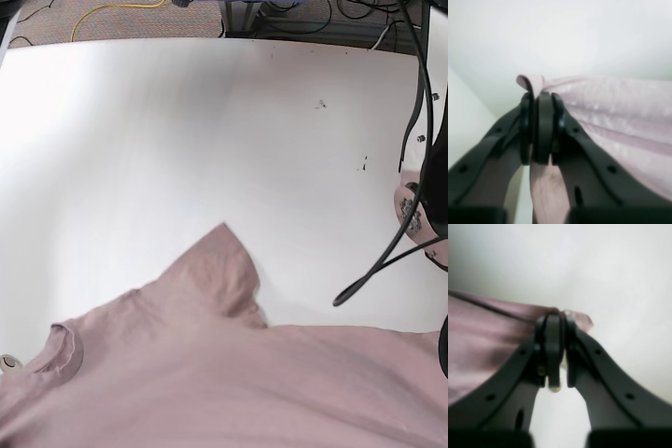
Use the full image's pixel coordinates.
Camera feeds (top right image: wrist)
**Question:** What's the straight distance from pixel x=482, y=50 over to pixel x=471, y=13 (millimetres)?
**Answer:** About 114 millimetres.

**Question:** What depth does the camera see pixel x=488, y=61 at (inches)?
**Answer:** About 21.6 inches.

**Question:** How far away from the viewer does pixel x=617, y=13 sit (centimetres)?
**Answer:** About 43.1 centimetres.

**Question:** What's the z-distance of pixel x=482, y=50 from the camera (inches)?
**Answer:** About 20.2 inches.

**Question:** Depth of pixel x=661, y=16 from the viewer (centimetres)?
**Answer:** About 43.7 centimetres.

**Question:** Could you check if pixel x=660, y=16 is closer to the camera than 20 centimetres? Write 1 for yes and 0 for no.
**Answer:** 0

